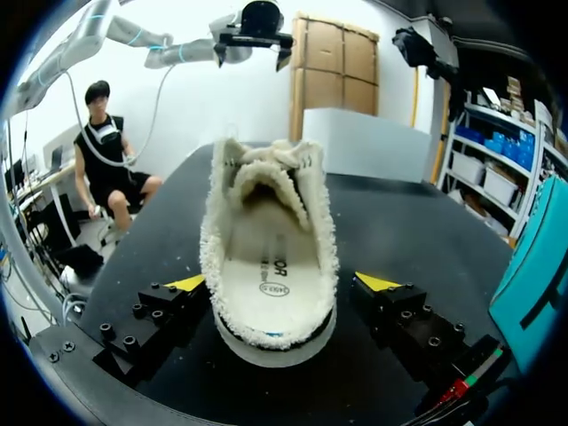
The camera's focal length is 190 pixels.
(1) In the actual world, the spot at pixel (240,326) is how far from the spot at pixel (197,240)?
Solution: That's roughly 135 mm.
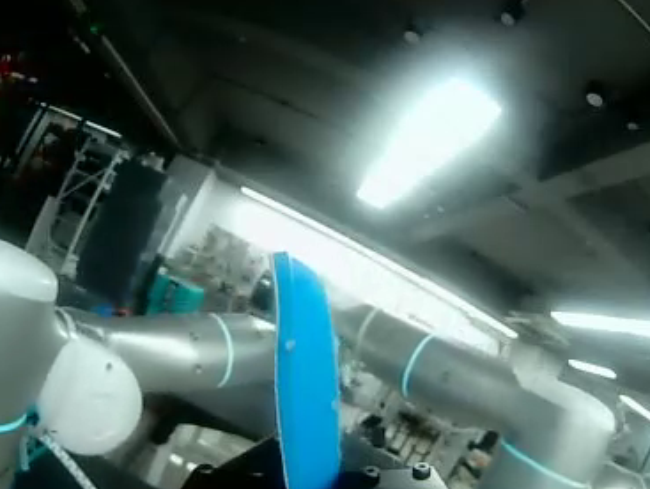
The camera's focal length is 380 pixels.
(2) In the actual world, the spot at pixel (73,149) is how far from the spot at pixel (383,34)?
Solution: That's roughly 4044 mm.
